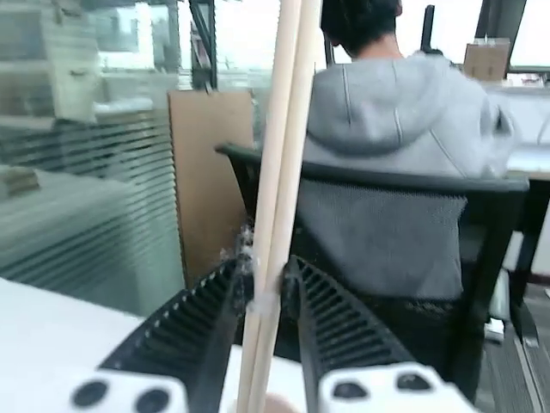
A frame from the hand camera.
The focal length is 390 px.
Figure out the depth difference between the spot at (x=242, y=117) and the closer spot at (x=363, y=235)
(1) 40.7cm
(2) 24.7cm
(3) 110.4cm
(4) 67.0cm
4
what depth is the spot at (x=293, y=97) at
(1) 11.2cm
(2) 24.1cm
1
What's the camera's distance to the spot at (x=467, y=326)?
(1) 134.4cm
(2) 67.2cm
2
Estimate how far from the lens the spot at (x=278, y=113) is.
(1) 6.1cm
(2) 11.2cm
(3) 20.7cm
2
